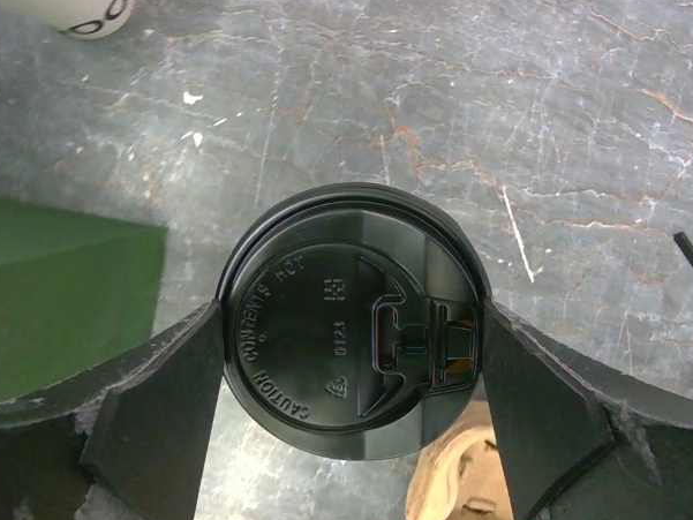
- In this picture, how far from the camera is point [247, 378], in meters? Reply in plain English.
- The z-distance from the camera to point [247, 378] is 0.147 m.
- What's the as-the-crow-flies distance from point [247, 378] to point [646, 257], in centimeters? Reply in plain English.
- The estimated distance from point [646, 257] to point [247, 378] is 31.6 cm.
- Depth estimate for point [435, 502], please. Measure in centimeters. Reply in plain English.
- The camera is separated from point [435, 502] by 27.5 cm.
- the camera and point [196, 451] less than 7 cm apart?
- No.
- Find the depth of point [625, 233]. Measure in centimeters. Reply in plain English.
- The camera sees point [625, 233] at a depth of 34.4 cm.
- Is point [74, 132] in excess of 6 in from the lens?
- Yes.
